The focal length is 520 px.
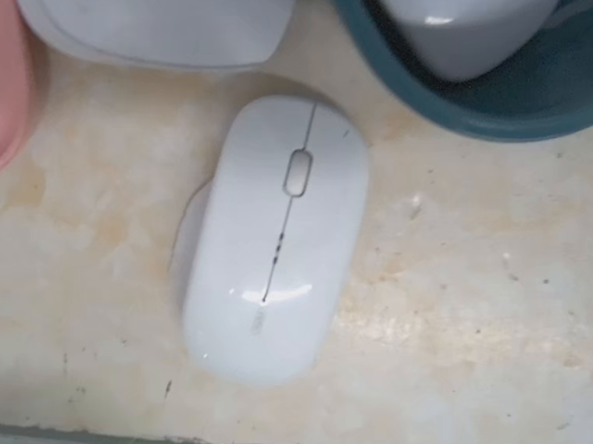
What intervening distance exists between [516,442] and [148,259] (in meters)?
0.177

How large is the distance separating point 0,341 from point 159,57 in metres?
0.139

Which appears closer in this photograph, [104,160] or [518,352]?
[104,160]

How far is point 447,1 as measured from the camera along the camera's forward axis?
0.173 meters

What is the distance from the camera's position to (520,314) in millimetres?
227

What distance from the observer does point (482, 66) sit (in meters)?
0.187

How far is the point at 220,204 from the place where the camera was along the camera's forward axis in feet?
0.606

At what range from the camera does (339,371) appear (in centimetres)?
23.0

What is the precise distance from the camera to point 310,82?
198mm

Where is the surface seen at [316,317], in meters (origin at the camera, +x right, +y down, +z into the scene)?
(0.006, 0.033, 0.195)

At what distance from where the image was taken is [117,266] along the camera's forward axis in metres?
0.212

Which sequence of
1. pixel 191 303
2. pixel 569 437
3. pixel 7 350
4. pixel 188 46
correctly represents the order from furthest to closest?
pixel 569 437 → pixel 7 350 → pixel 191 303 → pixel 188 46

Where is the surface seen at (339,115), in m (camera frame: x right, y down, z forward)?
(0.015, -0.037, 0.195)

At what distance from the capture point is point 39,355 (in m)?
0.221

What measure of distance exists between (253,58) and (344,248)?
2.81 inches

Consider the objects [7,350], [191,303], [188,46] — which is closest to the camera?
[188,46]

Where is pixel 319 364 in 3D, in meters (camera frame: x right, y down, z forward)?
(0.009, 0.057, 0.229)

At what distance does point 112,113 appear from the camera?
0.196 meters

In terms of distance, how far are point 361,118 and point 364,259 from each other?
53 mm

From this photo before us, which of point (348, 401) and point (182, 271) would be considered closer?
point (182, 271)

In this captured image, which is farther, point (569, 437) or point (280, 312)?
point (569, 437)

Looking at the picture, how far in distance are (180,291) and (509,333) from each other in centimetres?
13.7

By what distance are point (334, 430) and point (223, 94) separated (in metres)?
0.145
